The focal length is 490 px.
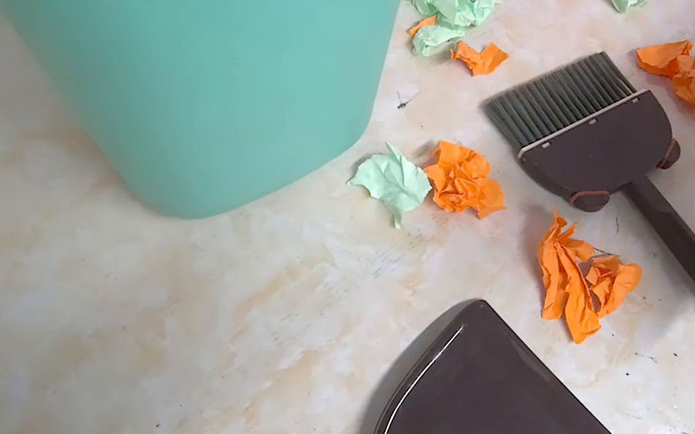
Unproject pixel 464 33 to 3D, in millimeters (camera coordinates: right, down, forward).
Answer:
(111, -161, 446)

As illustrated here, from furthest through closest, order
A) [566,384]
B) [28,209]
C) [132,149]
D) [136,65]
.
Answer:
1. [28,209]
2. [566,384]
3. [132,149]
4. [136,65]

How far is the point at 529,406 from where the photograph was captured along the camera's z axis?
1.010 ft

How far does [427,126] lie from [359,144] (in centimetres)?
6.0

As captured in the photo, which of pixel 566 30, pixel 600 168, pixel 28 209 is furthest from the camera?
pixel 566 30

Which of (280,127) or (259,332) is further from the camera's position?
(259,332)

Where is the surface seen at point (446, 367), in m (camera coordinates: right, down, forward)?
(0.066, 0.091, 0.315)

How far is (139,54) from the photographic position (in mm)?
205

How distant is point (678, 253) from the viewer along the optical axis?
355 mm

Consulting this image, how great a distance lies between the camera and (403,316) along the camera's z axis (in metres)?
0.33

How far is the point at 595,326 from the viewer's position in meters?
0.33

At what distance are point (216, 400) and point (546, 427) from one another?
20.6cm

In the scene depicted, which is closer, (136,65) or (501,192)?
(136,65)

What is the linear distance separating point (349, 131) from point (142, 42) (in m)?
0.18

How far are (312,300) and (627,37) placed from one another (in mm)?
402

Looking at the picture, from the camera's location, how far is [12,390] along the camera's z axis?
302mm

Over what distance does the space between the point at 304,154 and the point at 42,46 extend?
0.528 ft

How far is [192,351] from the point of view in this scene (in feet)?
1.03

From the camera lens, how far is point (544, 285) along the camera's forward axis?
342 millimetres

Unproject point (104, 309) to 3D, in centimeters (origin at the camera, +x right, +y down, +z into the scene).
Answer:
(-14.4, 5.2, 32.2)

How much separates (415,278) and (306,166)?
10.8 centimetres

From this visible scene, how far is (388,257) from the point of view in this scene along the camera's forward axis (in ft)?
1.14
